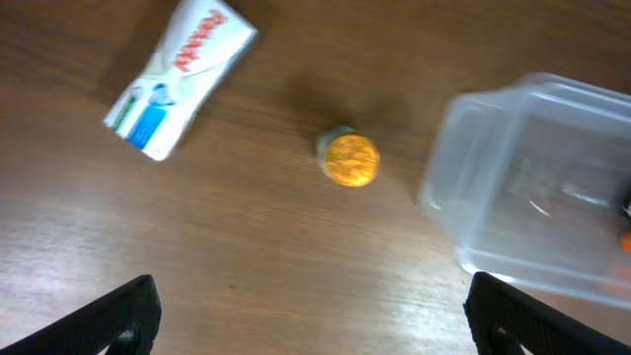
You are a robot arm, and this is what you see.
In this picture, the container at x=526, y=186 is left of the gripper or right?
right
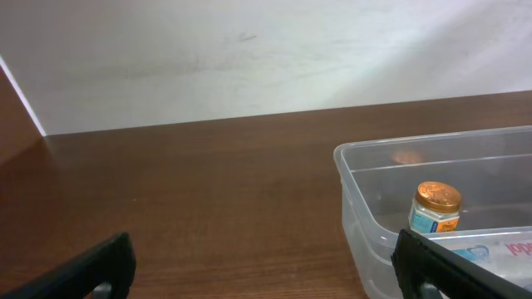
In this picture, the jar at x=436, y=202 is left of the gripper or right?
right
